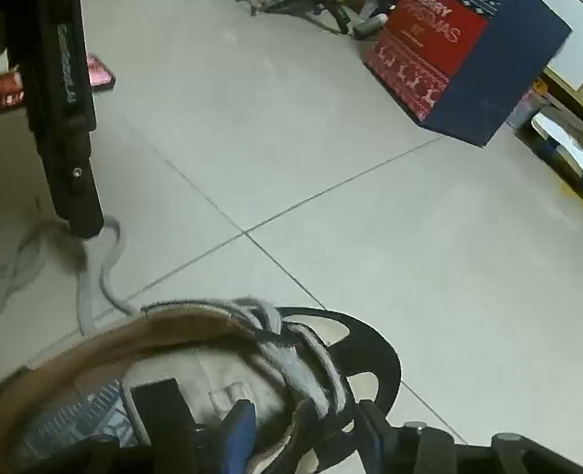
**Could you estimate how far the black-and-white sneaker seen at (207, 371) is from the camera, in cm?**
Approx. 16.7 centimeters.

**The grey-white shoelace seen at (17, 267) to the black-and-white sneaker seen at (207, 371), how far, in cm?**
Approx. 16.6 centimeters.

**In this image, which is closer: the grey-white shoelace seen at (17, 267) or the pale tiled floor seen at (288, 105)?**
The grey-white shoelace.

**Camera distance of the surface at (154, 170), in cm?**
Approx. 35.3 centimeters.

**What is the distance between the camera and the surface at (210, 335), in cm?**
Approx. 17.7 centimeters.

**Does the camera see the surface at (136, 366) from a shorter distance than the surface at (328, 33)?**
Yep.

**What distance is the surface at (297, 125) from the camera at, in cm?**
Approx. 50.0 centimeters.

